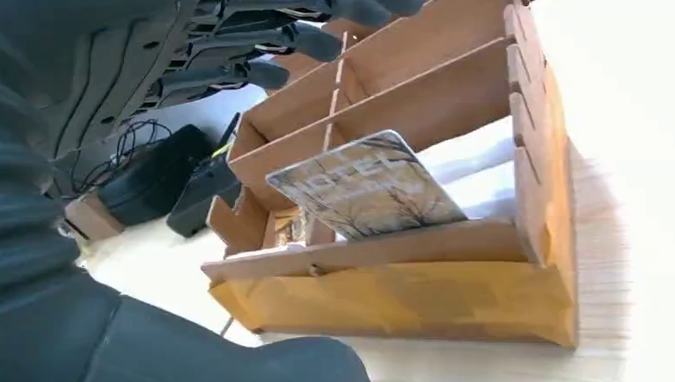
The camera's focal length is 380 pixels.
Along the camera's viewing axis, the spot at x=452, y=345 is 170 millimeters out.
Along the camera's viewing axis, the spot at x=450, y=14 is 200 millimeters out.
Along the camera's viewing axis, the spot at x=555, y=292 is 131 millimeters out.
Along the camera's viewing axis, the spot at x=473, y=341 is 166 millimeters out.
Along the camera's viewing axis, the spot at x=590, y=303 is 153 millimeters out.
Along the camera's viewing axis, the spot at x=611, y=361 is 133 millimeters out.
